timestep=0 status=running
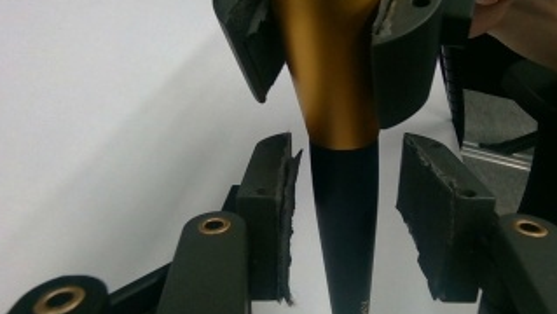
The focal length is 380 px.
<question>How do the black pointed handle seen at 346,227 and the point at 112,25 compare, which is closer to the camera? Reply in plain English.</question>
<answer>Depth-wise, of the black pointed handle seen at 346,227 and the point at 112,25, the nearer is the black pointed handle seen at 346,227.</answer>
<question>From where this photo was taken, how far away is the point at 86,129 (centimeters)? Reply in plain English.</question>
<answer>Seen from the camera, the point at 86,129 lies at a depth of 25.5cm.</answer>
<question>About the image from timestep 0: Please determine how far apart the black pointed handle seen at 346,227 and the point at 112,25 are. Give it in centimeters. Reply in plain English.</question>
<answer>The segment joining the black pointed handle seen at 346,227 and the point at 112,25 has a length of 35.7cm.</answer>
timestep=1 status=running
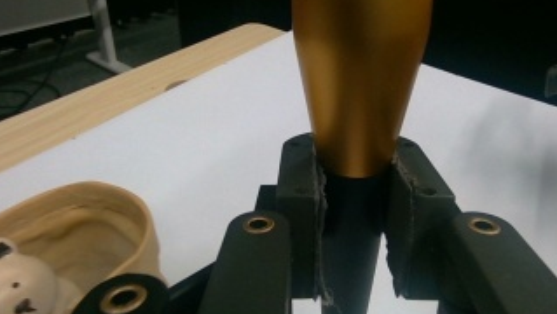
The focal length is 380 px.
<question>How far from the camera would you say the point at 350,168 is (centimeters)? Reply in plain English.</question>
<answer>From the lens, the point at 350,168 is about 8.7cm away.</answer>
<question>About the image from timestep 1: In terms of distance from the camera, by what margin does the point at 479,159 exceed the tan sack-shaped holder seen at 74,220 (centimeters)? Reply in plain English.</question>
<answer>Depth-wise, the point at 479,159 exceeds the tan sack-shaped holder seen at 74,220 by 16.2cm.</answer>
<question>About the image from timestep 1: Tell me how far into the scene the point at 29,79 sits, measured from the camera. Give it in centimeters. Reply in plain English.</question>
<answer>Measured from the camera, the point at 29,79 is 171.7cm away.</answer>
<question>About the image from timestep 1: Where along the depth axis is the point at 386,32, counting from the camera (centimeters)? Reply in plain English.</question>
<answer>The range from the camera to the point at 386,32 is 6.4cm.</answer>
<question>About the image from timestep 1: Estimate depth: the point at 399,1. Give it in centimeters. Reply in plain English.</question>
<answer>The depth of the point at 399,1 is 6.1cm.</answer>
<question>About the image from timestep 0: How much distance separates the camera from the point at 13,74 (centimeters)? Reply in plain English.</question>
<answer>From where the picture was taken, the point at 13,74 is about 29.4cm away.</answer>
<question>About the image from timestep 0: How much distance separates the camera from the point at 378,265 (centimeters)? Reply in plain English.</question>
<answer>Looking through the camera, the point at 378,265 is about 20.0cm away.</answer>
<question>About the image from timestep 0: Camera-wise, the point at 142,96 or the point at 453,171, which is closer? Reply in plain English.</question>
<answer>The nearer to the camera, of the point at 142,96 and the point at 453,171, is the point at 453,171.</answer>
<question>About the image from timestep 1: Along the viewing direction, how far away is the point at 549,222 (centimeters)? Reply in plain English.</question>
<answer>Seen from the camera, the point at 549,222 lies at a depth of 30.2cm.</answer>
